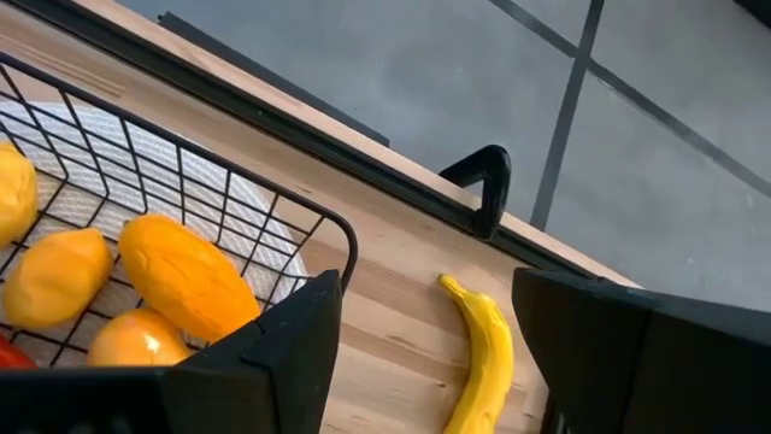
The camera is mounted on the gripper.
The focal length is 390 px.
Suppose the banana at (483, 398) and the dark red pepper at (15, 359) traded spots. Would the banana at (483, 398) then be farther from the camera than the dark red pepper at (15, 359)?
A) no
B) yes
A
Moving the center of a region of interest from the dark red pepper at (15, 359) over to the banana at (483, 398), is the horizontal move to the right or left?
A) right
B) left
A
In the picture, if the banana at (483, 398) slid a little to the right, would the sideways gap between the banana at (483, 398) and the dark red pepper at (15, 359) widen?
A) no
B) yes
B
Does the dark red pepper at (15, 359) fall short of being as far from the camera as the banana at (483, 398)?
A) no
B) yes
B
